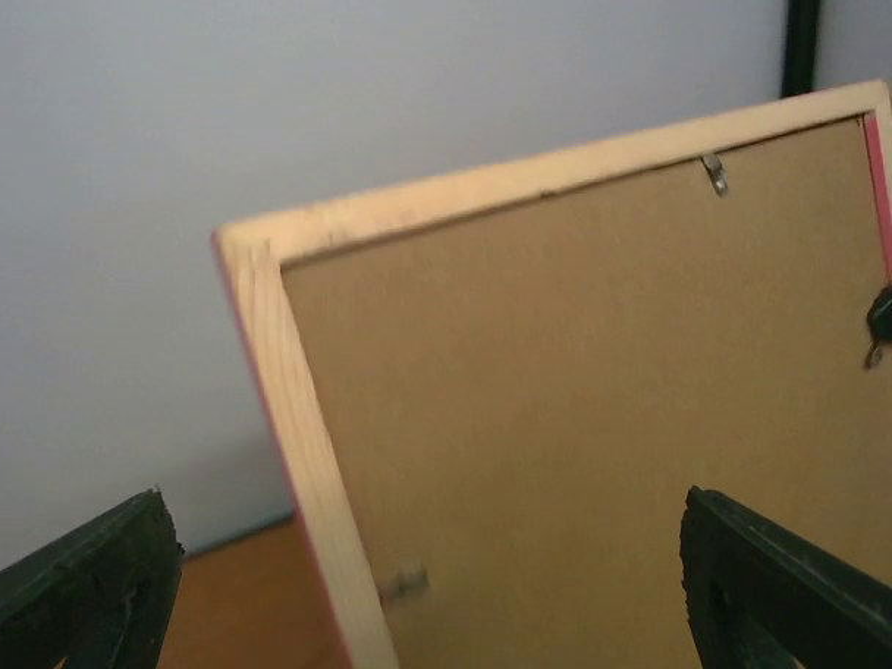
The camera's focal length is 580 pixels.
(1) When the metal clip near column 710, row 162 is dragged toward the photo's centre, which side of it trails, left or right?
Solution: Right
(2) In a top-bottom mirrored copy of this photo, which side shows the metal clip, right or left?
Solution: Right
